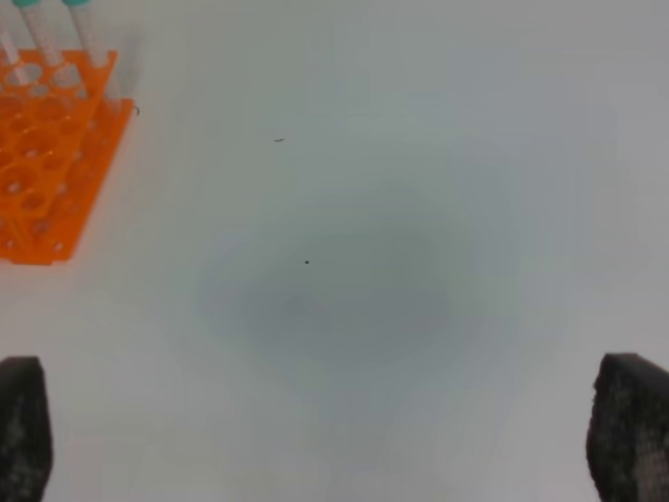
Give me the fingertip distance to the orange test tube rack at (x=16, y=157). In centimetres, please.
42.0 centimetres
